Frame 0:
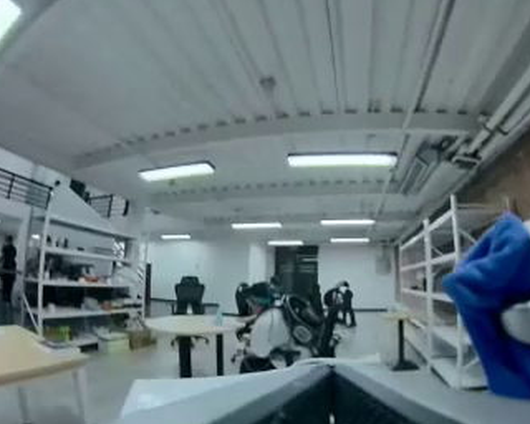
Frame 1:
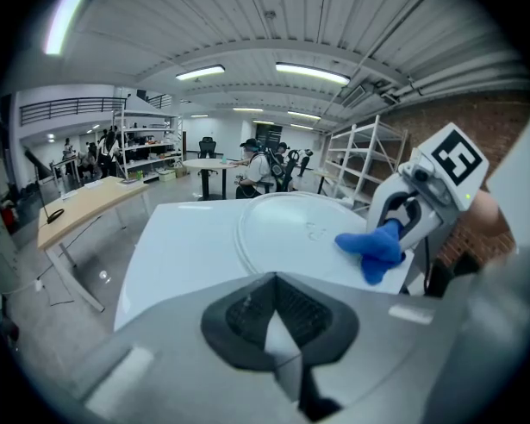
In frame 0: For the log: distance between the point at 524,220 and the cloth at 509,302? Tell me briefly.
roughly 243 cm
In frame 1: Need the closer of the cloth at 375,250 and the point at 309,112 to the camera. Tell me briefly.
The cloth at 375,250, it seems.
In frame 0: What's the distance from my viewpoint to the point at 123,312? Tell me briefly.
Estimated at 383 cm.
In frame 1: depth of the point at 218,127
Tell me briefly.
The point at 218,127 sits about 473 cm away.
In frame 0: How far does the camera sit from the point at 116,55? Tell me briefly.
The point at 116,55 sits about 180 cm away.
